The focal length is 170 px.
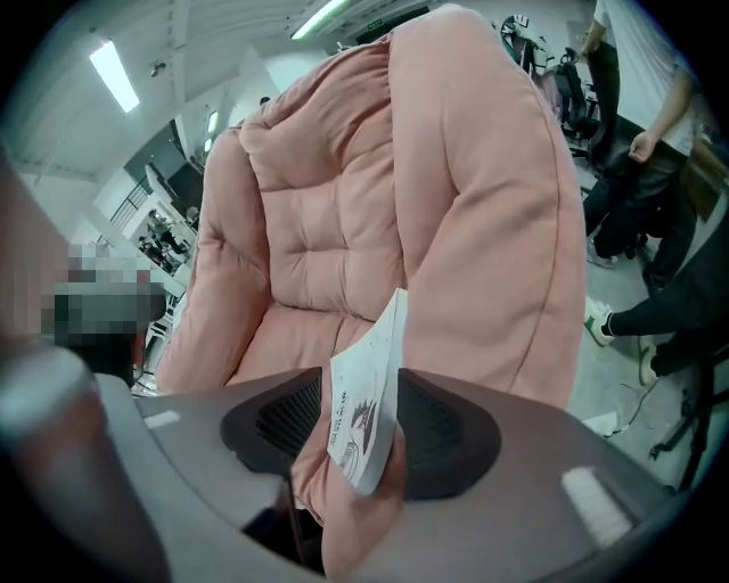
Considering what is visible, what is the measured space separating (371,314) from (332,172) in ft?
0.89

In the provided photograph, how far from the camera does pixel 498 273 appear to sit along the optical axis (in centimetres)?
8.6

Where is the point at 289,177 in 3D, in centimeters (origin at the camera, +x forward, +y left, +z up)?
(30.5, 14.7, 22.7)

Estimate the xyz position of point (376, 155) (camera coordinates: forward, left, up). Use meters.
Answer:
(0.220, -0.022, 0.197)

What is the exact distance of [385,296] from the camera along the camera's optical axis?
275 mm

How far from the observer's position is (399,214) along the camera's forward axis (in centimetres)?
21.6

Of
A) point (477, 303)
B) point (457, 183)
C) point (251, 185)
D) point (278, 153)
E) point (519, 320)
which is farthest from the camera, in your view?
point (251, 185)

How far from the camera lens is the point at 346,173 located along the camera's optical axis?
0.855 feet

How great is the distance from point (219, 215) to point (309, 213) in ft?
0.78

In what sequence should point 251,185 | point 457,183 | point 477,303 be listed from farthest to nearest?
point 251,185, point 457,183, point 477,303

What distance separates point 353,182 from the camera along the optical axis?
252 millimetres

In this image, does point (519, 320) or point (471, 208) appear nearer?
point (519, 320)

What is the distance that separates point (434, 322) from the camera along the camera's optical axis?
0.12m

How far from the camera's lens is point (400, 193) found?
19.9cm

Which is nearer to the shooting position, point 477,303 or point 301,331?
point 477,303

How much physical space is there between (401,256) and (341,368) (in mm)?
222

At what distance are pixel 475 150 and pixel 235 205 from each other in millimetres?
463

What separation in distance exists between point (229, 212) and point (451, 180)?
17.84 inches

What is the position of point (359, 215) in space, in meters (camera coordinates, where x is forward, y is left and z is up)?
(0.261, 0.003, 0.113)

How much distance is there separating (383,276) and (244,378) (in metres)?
0.39

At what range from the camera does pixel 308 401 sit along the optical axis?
8.1 centimetres

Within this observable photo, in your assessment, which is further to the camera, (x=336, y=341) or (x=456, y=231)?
(x=336, y=341)

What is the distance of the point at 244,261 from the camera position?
0.38m
